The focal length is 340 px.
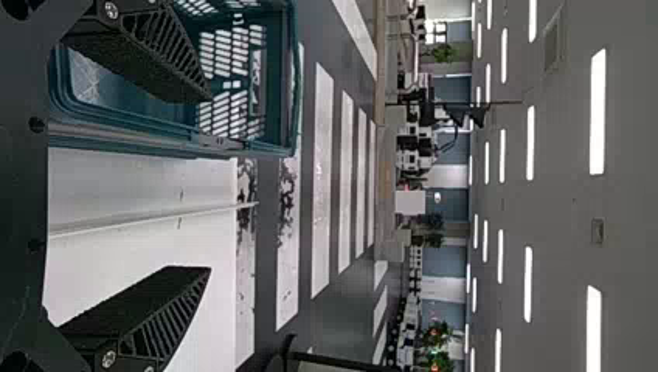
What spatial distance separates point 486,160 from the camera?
1013.1 cm

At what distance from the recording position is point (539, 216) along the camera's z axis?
519.1 centimetres

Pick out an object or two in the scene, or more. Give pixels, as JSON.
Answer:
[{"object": "teal crate", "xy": [256, 76]}]

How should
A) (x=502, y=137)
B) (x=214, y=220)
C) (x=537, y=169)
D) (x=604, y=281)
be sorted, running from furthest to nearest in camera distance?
(x=502, y=137) → (x=537, y=169) → (x=604, y=281) → (x=214, y=220)

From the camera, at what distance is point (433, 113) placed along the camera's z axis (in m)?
9.661

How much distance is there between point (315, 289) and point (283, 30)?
3092 mm

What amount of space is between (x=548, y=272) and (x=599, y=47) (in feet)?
9.759

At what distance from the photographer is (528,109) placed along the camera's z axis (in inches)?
231.86

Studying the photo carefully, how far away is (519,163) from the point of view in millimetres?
6476

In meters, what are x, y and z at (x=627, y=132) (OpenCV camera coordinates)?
(2.596, -0.453, 2.899)

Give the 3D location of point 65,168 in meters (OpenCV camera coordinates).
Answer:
(-0.258, -0.016, 0.327)

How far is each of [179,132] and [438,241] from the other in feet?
47.365

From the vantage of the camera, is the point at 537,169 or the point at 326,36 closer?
the point at 326,36

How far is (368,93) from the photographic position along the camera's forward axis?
5.650m

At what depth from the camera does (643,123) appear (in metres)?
2.697

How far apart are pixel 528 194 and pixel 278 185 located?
512.2 cm

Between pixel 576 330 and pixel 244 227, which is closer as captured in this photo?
pixel 244 227

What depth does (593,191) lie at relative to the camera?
11.465 ft
